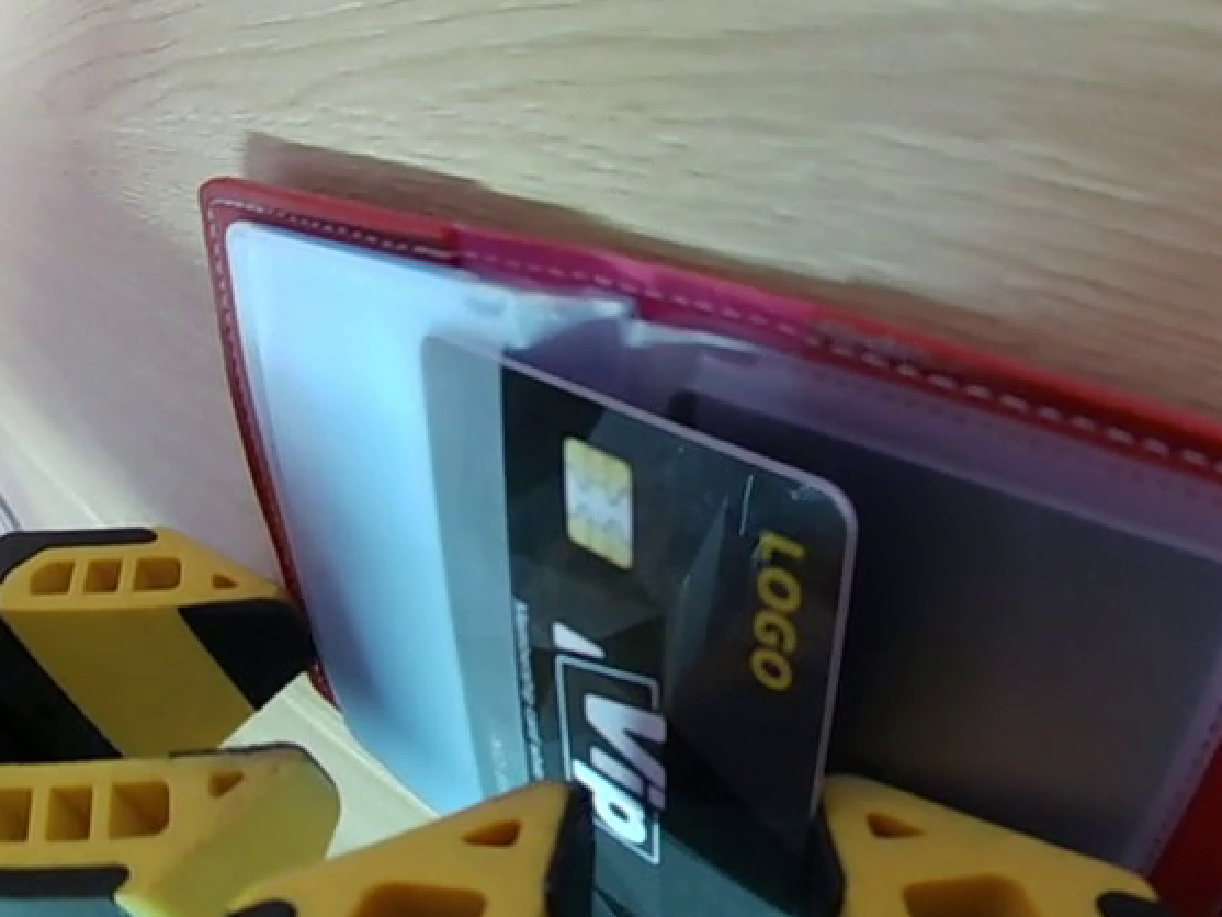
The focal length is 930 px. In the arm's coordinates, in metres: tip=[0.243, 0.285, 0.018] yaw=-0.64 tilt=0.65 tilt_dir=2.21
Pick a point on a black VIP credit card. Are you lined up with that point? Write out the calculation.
Black VIP credit card: at (674, 632)
Spot straight below the gripper: (708, 818)
Error right in the picture ≈ -0.004 m
Error up in the picture ≈ 0.024 m
Picture right, in the arm's axes = (cos(yaw), sin(yaw)) = (cos(-0.64), sin(-0.64)) = (0.802, -0.597)
Picture up, in the arm's axes = (-sin(yaw), cos(yaw)) = (0.597, 0.802)
Move = error right × picture right + error up × picture up = -0.004 × (0.802, -0.597) + 0.024 × (0.597, 0.802) = (0.011, 0.022) m
Target = tip + move = (0.243, 0.285) + (0.011, 0.022) = (0.254, 0.307) m
Distance to move = √(0.011² + 0.022²) = 0.025 m
Lined up (within 0.02 m)? 0.025 ≥ 0.02, so no
